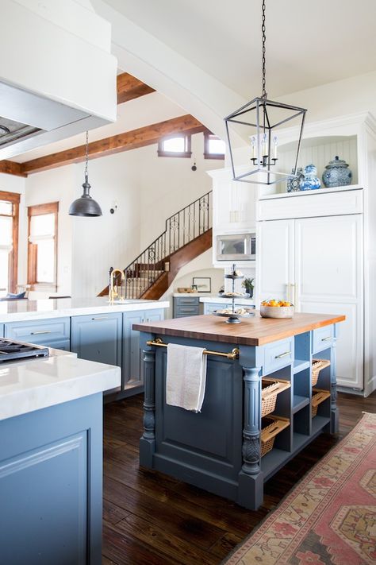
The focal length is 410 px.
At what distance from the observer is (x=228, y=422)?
7.33ft

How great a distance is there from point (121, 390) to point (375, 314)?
294cm

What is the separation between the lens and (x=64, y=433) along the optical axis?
1.13 metres

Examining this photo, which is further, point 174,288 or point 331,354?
point 174,288

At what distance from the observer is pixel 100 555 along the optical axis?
1.24 meters

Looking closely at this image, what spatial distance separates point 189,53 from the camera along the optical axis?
4.49m

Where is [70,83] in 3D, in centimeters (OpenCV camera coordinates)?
(-33, -56, 114)

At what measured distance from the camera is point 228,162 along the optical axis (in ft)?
19.1

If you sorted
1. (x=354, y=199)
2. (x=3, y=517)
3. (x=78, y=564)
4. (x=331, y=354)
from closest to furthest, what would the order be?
(x=3, y=517)
(x=78, y=564)
(x=331, y=354)
(x=354, y=199)

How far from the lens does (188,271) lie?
26.2 feet

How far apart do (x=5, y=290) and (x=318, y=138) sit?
6.73 metres

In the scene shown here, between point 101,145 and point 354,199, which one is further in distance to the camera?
point 101,145

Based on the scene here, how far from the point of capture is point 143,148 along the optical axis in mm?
9844

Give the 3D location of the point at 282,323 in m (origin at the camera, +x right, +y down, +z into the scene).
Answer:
(0.63, 0.27, 2.72)

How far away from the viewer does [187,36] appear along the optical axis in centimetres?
414

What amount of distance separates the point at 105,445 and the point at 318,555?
5.33ft

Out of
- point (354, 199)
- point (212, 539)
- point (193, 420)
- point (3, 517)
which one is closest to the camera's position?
point (3, 517)

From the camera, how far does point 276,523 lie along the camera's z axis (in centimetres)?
196

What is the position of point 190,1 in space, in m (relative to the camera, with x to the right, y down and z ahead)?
(0.02, -2.47, 3.58)

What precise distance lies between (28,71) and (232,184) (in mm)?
4648

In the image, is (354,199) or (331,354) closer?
(331,354)

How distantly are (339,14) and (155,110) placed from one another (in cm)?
354

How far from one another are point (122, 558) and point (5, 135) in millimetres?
1745
